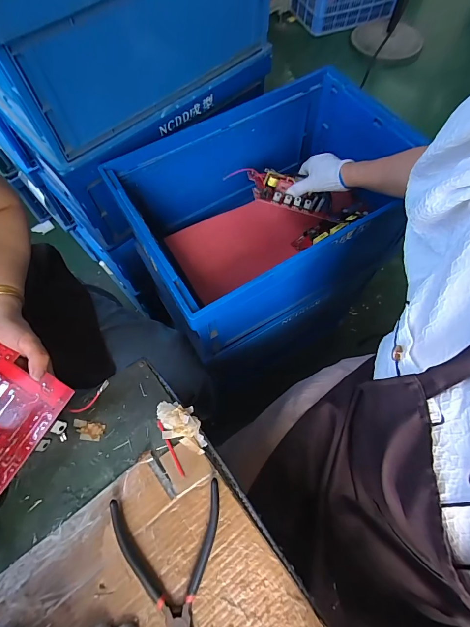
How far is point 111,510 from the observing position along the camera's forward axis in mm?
343

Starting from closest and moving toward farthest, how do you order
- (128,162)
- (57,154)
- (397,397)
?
(397,397) < (57,154) < (128,162)

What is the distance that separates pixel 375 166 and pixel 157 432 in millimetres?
525

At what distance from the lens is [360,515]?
0.492m

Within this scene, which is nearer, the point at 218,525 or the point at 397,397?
the point at 397,397

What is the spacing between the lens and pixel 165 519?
1.140 ft

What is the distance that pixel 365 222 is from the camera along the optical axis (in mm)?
529

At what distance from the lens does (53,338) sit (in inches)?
23.40

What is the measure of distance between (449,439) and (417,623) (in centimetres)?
35.6

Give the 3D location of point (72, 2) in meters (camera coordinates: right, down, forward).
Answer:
(-0.215, -0.408, 0.417)

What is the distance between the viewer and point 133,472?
1.199ft

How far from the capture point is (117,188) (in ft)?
1.852

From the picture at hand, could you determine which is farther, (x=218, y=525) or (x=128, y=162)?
(x=128, y=162)

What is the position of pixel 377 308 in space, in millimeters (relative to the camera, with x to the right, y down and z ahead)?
(526, -21, 1243)

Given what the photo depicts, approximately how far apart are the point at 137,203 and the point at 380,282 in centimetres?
93.9

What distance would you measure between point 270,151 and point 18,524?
0.814 m

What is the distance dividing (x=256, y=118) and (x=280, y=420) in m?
0.599

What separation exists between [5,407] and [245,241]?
1.854 feet

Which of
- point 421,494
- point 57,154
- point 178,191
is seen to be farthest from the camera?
point 178,191

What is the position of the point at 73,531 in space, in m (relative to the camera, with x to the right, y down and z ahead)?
(-0.170, 0.228, 0.340)

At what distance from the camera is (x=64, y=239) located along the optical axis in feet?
4.775

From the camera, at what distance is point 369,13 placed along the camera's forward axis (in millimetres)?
1767

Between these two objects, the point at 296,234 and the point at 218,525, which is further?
the point at 296,234
